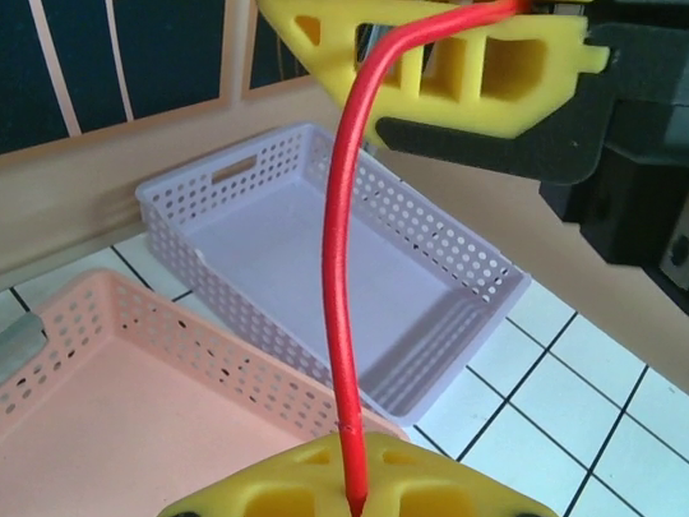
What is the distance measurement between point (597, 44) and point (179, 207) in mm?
507

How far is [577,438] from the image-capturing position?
0.502 meters

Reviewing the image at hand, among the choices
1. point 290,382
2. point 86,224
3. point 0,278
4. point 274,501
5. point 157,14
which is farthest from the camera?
point 86,224

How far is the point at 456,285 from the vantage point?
0.601 m

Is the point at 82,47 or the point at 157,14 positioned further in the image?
the point at 157,14

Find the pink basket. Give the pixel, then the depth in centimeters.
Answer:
[97,412], 40.9 centimeters

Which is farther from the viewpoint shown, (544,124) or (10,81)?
(10,81)

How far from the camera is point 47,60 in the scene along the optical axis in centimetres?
41.5

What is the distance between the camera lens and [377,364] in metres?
0.506

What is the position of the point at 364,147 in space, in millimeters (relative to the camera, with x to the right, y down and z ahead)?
(32, -180, 827)

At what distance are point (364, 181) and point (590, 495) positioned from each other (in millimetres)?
413

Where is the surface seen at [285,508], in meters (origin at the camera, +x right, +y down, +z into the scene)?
(-0.009, 0.036, 0.072)

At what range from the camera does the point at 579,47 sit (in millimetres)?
77

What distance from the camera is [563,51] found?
7.8 cm

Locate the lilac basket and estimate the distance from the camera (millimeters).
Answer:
(428, 296), 588 millimeters

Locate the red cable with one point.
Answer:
[342, 257]

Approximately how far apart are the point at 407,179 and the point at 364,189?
0.610ft

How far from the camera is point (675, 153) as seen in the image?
7.9cm

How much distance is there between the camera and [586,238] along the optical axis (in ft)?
0.407

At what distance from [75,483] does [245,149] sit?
36.4 cm
